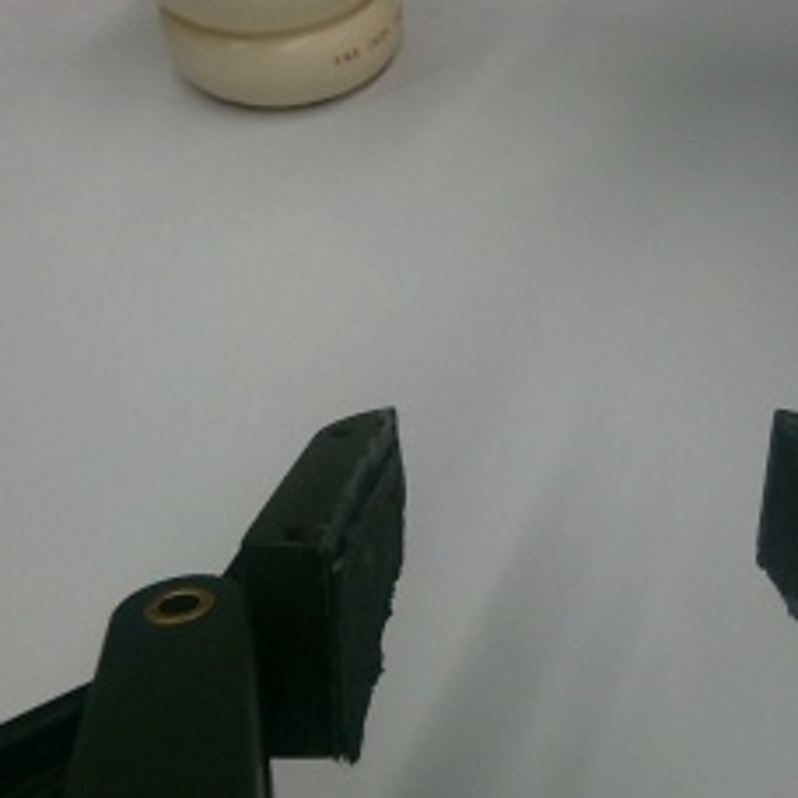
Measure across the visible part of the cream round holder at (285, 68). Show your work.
Real size ≈ 8.8 cm
Edge pixels: (173, 54), (393, 54)
Size in pixels = 393 - 173 = 220 px
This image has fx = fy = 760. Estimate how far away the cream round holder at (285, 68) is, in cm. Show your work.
Distance from the camera = focal length * real size / size in pixels = 760 * 8.8 / 220 = 30.4 cm
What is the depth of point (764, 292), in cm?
26.1
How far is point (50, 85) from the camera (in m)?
0.327
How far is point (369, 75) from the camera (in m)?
0.318
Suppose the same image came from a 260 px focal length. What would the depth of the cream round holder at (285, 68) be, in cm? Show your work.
Distance from the camera = focal length * real size / size in pixels = 260 * 8.8 / 220 = 10.4 cm
